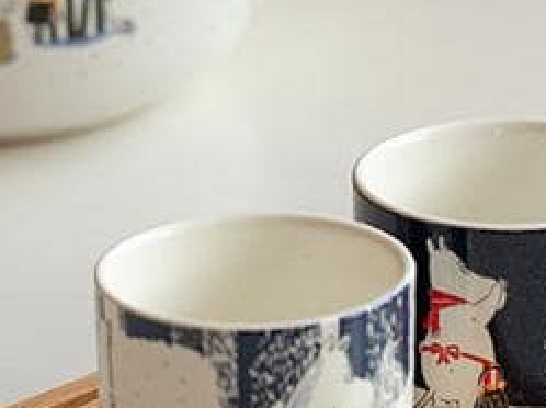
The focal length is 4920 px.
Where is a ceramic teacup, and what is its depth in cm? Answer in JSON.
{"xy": [257, 391], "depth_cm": 104.1}
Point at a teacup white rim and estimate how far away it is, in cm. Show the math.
Position in the image: (257, 220)
Edge pixels: (95, 273), (415, 264)
Span in pixels = √((415 − 95)² + (273 − 264)²) = 320 px
Actual span ≈ 7.1 cm
Distance from the camera = focal length × actual span / span in pixels = 4920 × 7.1 / 320 = 109.2 cm
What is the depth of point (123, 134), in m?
1.35
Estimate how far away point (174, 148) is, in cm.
134.5
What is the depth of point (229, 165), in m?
1.33
